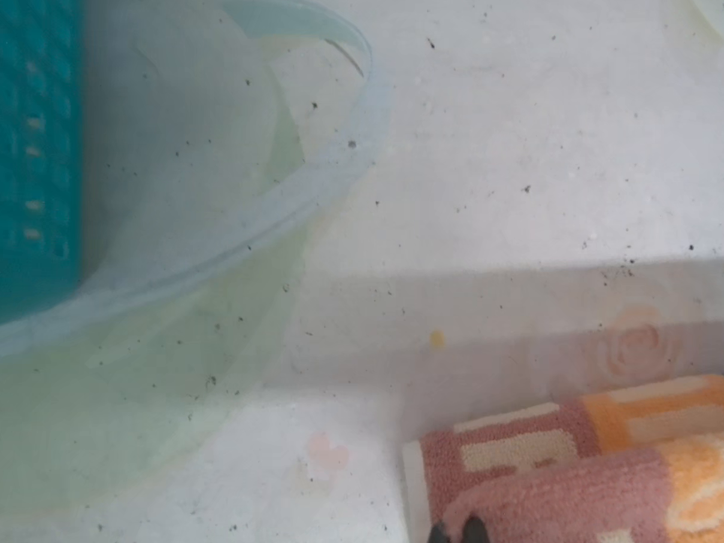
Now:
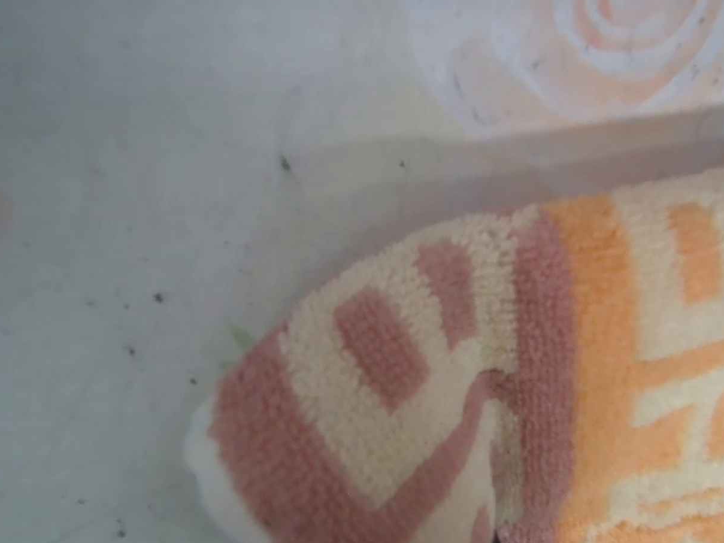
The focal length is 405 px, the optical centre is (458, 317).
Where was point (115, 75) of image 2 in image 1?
[403, 398]
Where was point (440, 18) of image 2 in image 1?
[544, 367]
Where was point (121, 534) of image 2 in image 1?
out of view
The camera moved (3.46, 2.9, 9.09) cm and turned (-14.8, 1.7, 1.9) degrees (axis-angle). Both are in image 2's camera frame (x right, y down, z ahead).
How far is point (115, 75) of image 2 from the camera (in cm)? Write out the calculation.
Same point in image 1: (403, 398)
Lens distortion: small, but non-square pixels can throw off triangulation
Depth by eye ≈ 7.2 cm
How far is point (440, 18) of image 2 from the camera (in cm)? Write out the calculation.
Same point in image 1: (544, 367)
Lens distortion: small, but non-square pixels can throw off triangulation
Depth by eye ≈ 7.9 cm
